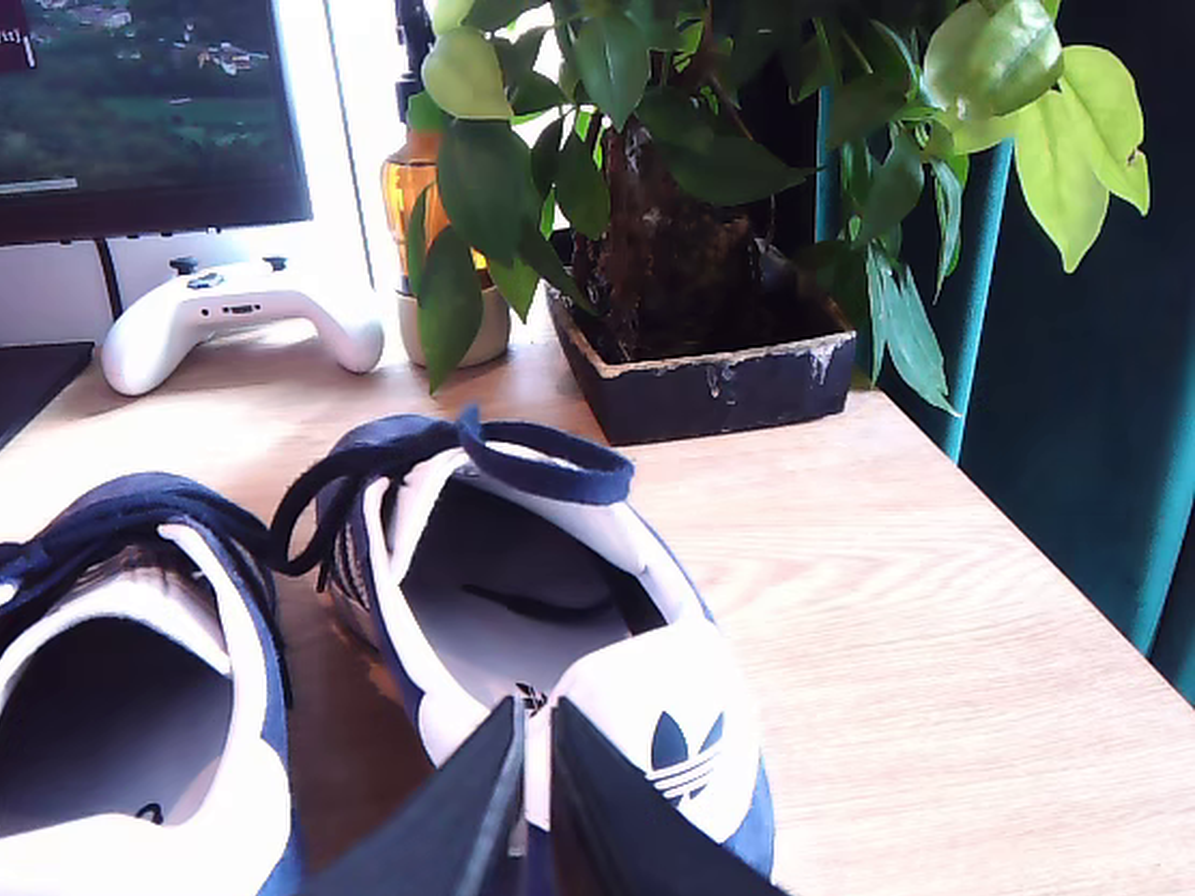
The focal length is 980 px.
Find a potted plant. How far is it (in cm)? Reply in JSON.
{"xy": [675, 291], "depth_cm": 49.9}
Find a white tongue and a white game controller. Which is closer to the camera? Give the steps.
White tongue: pixel (147, 589), depth ≈ 24.5 cm
White game controller: pixel (222, 299), depth ≈ 55.9 cm
Compare the depths: 24.5 < 55.9
Closer to the camera: white tongue
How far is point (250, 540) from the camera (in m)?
0.295
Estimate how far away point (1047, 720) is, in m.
0.294
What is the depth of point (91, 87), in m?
0.400
